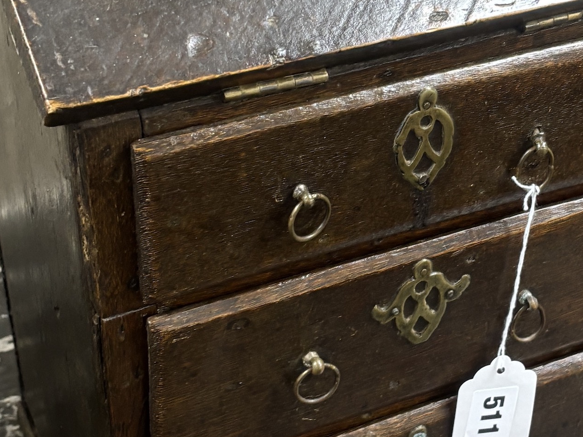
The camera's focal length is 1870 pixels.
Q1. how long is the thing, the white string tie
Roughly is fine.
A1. 8 centimetres

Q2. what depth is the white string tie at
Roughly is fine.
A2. 84 centimetres

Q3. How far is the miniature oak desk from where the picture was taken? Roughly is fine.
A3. 77 centimetres

